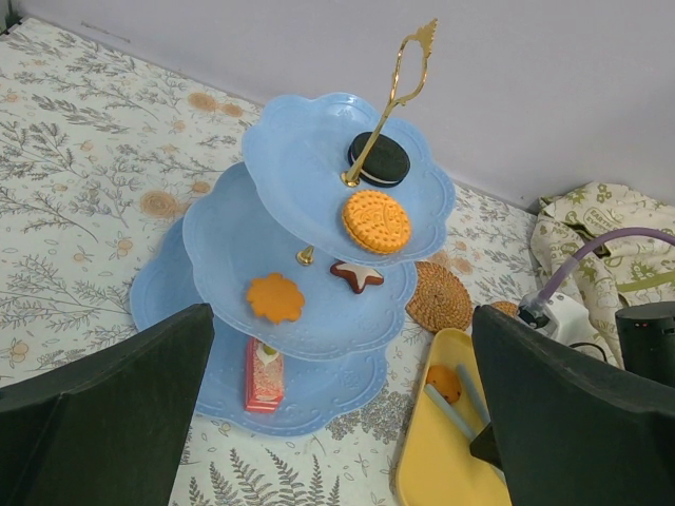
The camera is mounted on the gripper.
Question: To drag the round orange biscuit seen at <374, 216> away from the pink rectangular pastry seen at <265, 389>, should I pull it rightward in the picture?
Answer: yes

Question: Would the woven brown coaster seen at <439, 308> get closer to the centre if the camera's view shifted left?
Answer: no

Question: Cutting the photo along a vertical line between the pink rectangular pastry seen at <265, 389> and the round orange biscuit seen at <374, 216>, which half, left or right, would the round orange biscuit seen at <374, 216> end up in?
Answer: right

